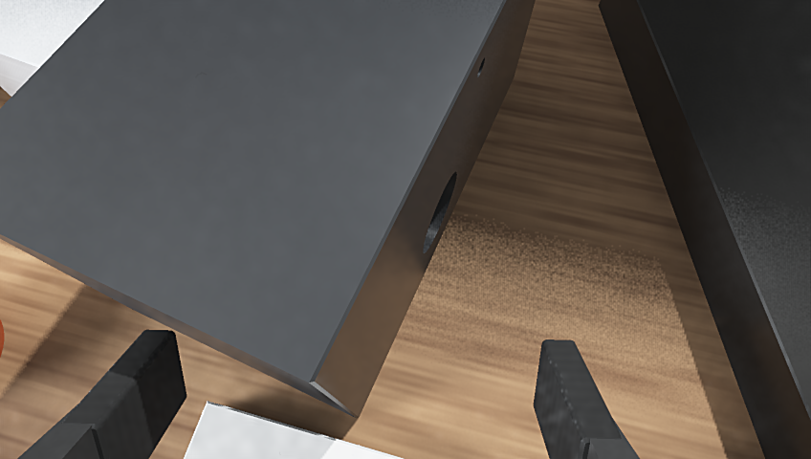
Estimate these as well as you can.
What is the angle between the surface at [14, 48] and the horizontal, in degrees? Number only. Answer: 0
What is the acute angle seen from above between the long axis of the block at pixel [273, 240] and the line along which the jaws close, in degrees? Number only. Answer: 67
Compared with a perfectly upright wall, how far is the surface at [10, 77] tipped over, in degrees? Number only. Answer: 0
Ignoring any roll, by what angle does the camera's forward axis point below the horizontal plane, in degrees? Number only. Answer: 66
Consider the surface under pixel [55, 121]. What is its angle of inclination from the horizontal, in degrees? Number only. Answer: 0
